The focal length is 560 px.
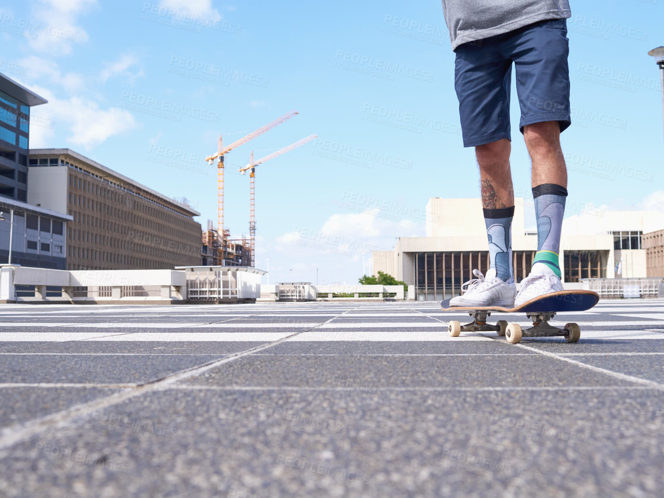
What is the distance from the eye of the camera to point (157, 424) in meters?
1.05

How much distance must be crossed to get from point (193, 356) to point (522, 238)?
75.0 metres

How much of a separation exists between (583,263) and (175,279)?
197 ft

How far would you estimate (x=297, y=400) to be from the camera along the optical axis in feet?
4.23

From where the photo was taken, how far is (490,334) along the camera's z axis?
3.65m

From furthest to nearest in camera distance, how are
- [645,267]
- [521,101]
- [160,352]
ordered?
[645,267], [521,101], [160,352]

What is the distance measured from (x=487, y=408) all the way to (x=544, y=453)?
0.34 meters

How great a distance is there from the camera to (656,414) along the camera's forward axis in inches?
43.2

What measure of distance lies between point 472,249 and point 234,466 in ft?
246

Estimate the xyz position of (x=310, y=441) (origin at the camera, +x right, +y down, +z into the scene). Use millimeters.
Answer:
(-36, 321, 938)

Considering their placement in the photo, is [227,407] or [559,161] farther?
[559,161]

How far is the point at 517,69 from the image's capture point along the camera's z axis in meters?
3.05

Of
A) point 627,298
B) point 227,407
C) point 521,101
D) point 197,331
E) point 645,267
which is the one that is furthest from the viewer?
point 645,267

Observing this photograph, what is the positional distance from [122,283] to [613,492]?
28.5 meters

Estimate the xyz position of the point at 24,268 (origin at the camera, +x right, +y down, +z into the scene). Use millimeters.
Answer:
(-12221, 775, 22601)

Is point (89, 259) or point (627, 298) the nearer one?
point (627, 298)

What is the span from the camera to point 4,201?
52182 millimetres

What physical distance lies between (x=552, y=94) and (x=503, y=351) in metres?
1.38

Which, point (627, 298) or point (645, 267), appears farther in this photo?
point (645, 267)

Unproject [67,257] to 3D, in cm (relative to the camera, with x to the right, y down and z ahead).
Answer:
(-3215, 106, 6897)

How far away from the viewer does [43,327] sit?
469cm

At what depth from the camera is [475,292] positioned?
327 cm

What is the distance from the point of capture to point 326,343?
9.46ft
